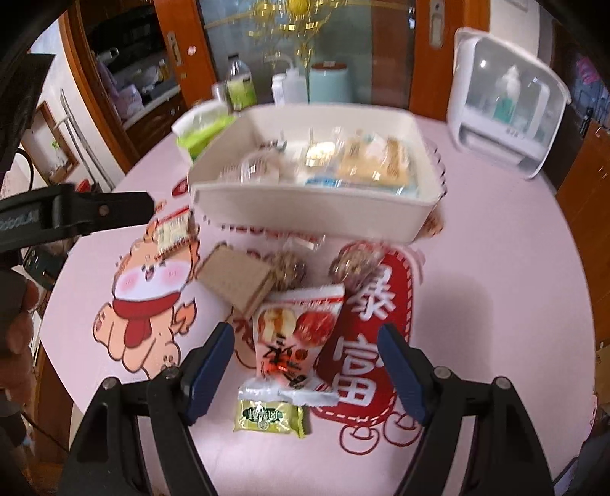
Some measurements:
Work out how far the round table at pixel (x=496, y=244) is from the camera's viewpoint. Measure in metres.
Approximately 0.261 metres.

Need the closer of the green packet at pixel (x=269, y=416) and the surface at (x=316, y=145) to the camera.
The green packet at pixel (x=269, y=416).

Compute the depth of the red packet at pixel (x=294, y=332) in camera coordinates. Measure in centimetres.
Approximately 18.1 centimetres.

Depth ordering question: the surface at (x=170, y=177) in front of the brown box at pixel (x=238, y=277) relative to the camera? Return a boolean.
False

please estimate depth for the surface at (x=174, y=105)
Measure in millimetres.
Approximately 1167 millimetres.

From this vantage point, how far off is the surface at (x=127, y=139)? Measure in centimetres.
Approximately 88.4 centimetres.

